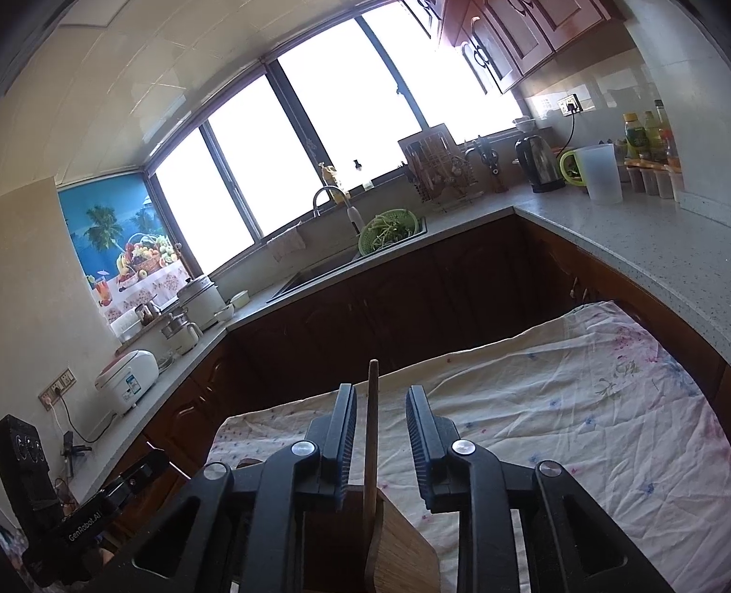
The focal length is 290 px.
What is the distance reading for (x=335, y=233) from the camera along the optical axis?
167.3cm

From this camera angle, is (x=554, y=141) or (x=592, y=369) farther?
(x=554, y=141)

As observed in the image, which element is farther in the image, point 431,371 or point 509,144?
point 509,144

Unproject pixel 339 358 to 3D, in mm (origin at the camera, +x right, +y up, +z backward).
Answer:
(-124, -291, -1356)

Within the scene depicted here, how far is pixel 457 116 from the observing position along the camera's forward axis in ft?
4.784

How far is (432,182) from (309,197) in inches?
34.34

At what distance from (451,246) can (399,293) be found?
0.282 m

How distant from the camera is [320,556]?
142 millimetres

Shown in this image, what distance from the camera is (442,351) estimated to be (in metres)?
1.259

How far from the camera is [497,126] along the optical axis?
1.416 metres

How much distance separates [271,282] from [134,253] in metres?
1.099

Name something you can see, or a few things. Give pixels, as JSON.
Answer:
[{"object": "wooden utensil handle", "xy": [371, 432]}]

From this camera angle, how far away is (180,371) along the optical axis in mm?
1068

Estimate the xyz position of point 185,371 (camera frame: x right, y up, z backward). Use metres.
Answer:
(-0.794, -0.314, -1.078)

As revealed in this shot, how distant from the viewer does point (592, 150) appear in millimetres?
527

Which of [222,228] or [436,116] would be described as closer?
[436,116]

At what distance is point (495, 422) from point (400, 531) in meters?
0.204

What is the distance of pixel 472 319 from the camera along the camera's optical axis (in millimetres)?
1169
